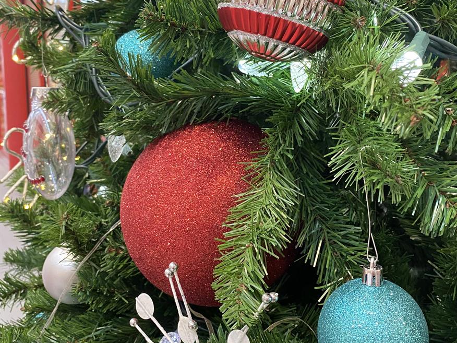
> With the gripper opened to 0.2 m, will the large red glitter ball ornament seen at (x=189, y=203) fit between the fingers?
yes
